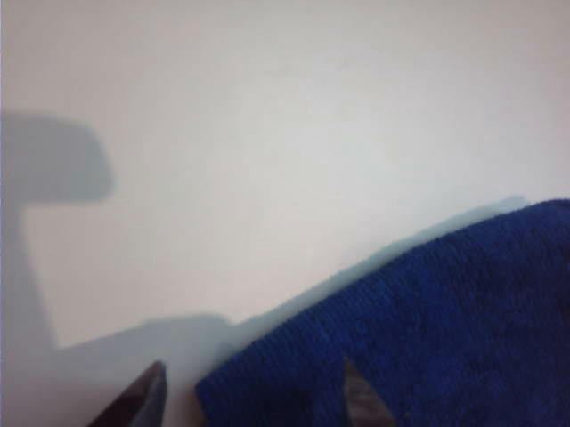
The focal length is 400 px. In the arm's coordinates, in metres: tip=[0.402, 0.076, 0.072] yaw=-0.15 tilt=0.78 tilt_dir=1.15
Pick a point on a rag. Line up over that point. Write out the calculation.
Rag: at (427, 330)
Where the gripper would land: (237, 362)
Offset right in the picture ≈ 0.063 m
Offset up in the picture ≈ 0.011 m
Picture right, in the arm's axes = (cos(yaw), sin(yaw)) = (cos(-0.15), sin(-0.15)) = (0.989, -0.149)
Picture up, in the arm's axes = (-sin(yaw), cos(yaw)) = (0.149, 0.989)
Move = offset right * picture right + offset up * picture up = 0.063 * (0.989, -0.149) + 0.011 * (0.149, 0.989) = (0.064, 0.001) m
New position = tip + move = (0.402, 0.076) + (0.064, 0.001) = (0.466, 0.077) m
Distance to move = sqrt(0.064^2 + 0.001^2) = 0.064 m
Lined up before the move (within 0.02 m)? 0.064 >= 0.02, so no
